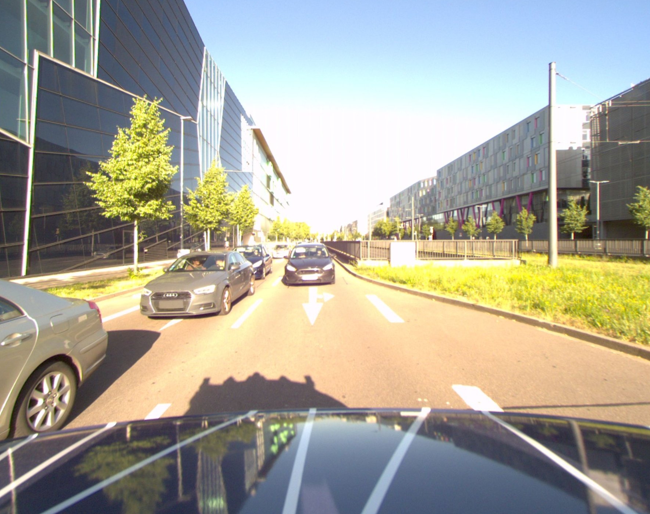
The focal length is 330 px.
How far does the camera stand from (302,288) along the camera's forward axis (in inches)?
473

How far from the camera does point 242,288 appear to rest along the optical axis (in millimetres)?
8808

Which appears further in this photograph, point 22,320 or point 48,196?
point 48,196

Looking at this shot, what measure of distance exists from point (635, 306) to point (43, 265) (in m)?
19.9

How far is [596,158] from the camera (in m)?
55.6

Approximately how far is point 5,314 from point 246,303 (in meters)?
6.79

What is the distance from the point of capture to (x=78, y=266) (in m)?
16.3

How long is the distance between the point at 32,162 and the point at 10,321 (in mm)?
15289

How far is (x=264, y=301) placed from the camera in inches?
379

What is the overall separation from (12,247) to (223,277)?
36.3 ft

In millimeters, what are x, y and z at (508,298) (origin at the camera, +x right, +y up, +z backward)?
(4554, -1019, -8604)

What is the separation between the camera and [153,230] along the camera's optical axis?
23.8 metres

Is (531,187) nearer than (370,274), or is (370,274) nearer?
(370,274)

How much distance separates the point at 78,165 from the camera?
16.0 meters

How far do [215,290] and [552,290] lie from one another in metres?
8.77

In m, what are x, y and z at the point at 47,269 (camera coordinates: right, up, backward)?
(-12.31, -0.54, -14.41)

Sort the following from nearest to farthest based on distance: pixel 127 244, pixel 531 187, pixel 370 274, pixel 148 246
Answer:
pixel 370 274, pixel 127 244, pixel 148 246, pixel 531 187

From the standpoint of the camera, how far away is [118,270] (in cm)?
1830

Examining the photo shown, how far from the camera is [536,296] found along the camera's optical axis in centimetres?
865

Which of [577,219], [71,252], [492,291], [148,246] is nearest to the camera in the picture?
[492,291]

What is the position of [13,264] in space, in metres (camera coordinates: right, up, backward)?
(-12.21, -0.28, -12.64)

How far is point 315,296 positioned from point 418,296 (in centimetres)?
300

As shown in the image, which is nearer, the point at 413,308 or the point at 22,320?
the point at 22,320
